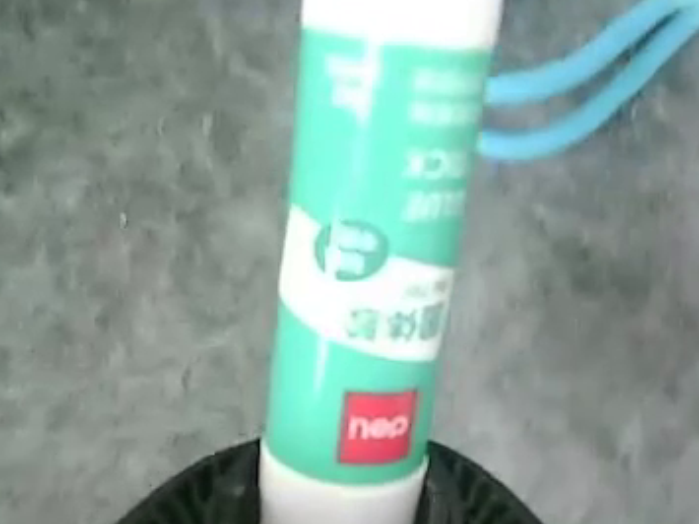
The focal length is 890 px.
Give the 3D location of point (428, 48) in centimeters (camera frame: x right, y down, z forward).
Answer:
(0.8, -2.3, 9.7)

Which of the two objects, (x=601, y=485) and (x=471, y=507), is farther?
(x=601, y=485)

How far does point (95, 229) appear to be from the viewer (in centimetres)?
20.5

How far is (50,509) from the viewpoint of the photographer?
22.3 centimetres

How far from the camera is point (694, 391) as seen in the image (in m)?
0.215

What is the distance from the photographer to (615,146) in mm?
200

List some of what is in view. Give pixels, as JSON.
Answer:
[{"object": "blue loop cord", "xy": [609, 44]}]

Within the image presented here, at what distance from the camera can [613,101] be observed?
198mm

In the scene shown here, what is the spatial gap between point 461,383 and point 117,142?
97mm

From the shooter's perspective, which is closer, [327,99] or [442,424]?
[327,99]

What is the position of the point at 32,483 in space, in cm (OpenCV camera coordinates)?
(-7.8, 5.5, 22.1)

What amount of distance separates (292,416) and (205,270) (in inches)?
3.88

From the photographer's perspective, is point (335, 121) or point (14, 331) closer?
point (335, 121)

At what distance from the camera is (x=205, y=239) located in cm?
20.6

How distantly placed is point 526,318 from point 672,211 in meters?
0.041

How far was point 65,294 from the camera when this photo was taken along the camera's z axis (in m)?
0.209

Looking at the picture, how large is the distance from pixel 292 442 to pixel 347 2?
0.178 feet

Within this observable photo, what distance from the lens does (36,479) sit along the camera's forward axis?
0.221 meters
